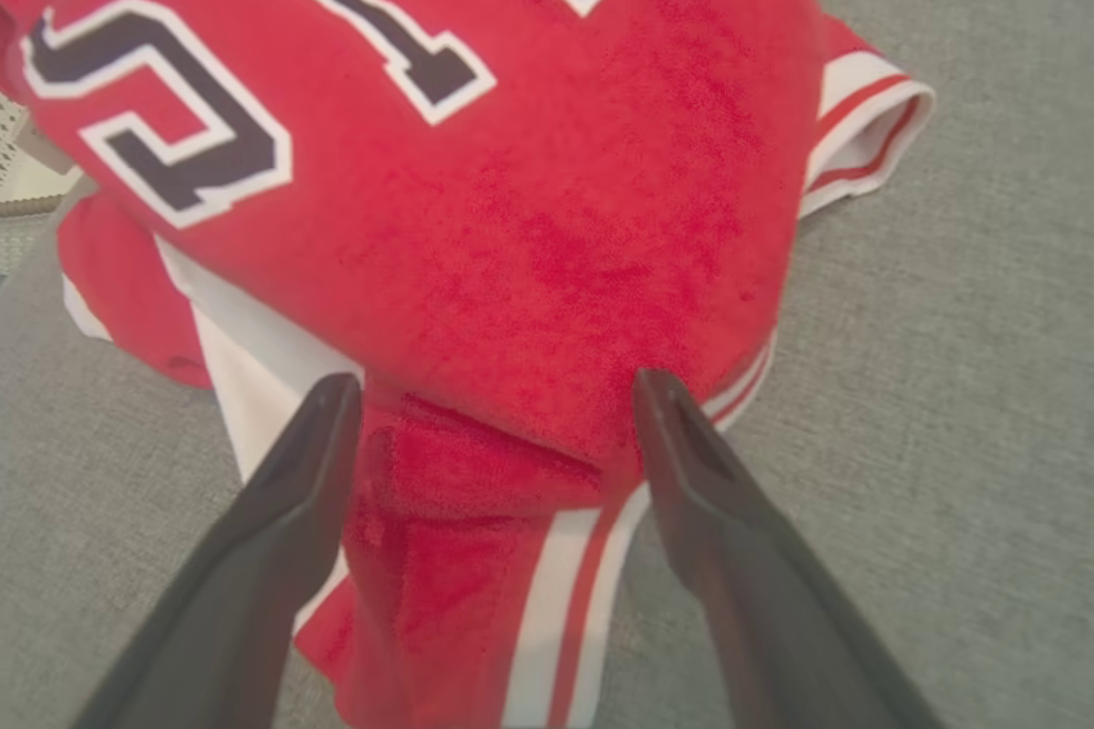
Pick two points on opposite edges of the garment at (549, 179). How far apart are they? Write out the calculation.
True size ≈ 18.1 cm
Opposite edges: (152, 365), (854, 37)
Apparent size = sqrt((854 - 152)^2 + (365 - 37)^2) = 775 px
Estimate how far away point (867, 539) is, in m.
0.138
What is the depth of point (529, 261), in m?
0.096
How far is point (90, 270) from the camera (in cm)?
17.0
